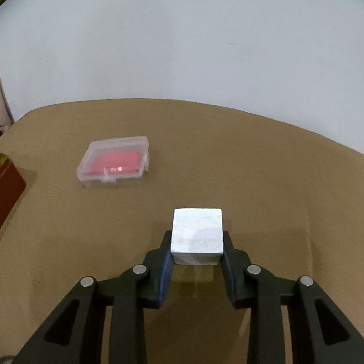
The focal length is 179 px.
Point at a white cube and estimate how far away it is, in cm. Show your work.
Location: (197, 235)
Endpoints: (171, 236), (222, 236)
Apparent span = 222 - 171 = 51 px
Physical span ~ 2.9 cm
Distance from the camera = focal length * physical span / apparent span = 179 * 2.9 / 51 = 10.2 cm
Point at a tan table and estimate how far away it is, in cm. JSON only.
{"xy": [286, 176], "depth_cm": 18.3}
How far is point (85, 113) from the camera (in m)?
0.277
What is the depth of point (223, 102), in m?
0.329
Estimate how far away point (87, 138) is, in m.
0.219
